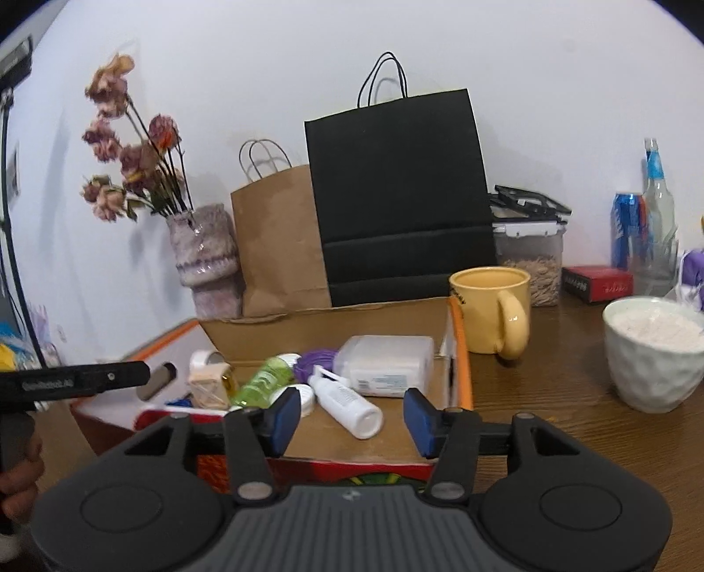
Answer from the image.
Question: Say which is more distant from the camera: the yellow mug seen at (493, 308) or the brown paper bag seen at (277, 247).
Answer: The brown paper bag.

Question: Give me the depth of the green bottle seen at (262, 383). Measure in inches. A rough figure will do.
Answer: ~12 in.

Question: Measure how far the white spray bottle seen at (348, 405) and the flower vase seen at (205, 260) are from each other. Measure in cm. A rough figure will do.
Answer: ~46 cm.

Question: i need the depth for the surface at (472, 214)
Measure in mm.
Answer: ~403 mm.

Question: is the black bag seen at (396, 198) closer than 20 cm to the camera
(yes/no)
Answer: No.

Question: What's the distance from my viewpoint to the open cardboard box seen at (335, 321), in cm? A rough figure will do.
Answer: ~36 cm.

